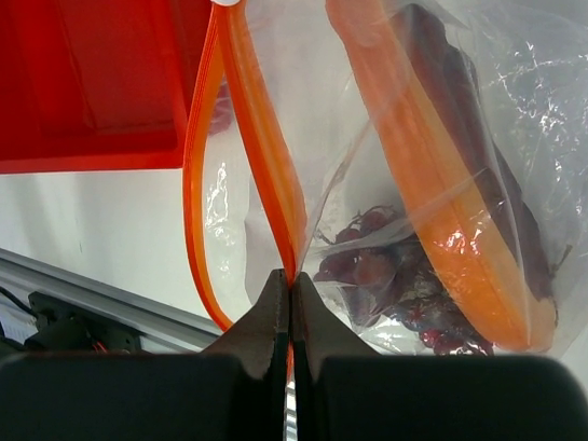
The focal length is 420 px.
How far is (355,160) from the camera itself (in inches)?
12.49

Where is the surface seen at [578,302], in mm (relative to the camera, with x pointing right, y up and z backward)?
(195, -56, -285)

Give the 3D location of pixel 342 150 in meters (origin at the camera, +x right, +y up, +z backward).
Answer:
(0.036, 0.053, -0.319)

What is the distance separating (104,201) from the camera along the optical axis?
1.524 feet

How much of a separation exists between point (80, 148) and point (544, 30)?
374mm

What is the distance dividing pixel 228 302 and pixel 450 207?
270 millimetres

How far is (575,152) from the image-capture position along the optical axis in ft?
0.839

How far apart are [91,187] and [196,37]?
255 millimetres

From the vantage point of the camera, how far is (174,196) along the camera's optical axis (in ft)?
1.360

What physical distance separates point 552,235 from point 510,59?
0.379ft

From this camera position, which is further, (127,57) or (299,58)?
(127,57)

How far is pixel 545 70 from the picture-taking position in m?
0.248

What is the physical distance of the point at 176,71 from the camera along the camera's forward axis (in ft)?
0.883

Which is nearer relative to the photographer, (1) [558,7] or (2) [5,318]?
(1) [558,7]

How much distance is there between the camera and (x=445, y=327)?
280 millimetres

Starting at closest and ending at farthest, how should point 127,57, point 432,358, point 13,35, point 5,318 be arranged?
point 432,358 → point 127,57 → point 13,35 → point 5,318

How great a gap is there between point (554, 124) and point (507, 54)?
0.051m

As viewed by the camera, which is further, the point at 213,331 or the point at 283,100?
the point at 213,331

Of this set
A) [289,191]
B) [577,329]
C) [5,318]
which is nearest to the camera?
[289,191]

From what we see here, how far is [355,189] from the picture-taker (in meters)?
0.322

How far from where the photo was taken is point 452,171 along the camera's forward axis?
0.689ft

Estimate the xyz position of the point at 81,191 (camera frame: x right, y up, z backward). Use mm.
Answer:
(-240, 33, -476)

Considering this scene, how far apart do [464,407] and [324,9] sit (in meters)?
0.305
